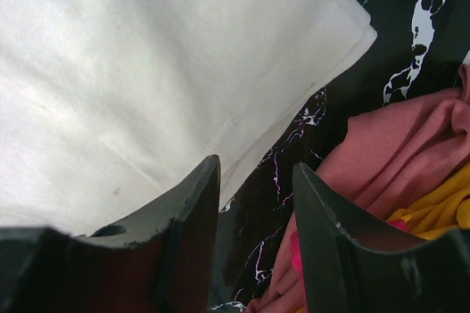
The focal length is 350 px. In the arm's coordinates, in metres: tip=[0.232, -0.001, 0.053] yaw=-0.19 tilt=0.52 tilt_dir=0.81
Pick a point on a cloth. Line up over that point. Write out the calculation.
Cloth: at (139, 33)
Going straight down, the gripper lands at: (234, 133)
Error right in the image: about -0.040 m
Error up in the image: about 0.053 m
Image right, in the arm's axes = (cos(yaw), sin(yaw)) = (cos(-0.19), sin(-0.19)) = (0.982, -0.189)
Image up, in the arm's axes = (-sin(yaw), cos(yaw)) = (0.189, 0.982)
Move = error right * image right + error up * image up = -0.040 * (0.982, -0.189) + 0.053 * (0.189, 0.982) = (-0.029, 0.060) m
New position = tip + move = (0.232, -0.001) + (-0.029, 0.060) = (0.203, 0.059) m
Distance to move = sqrt((-0.029)^2 + 0.060^2) = 0.067 m
Lined up already (within 0.02 m)? 0.067 >= 0.02, so no
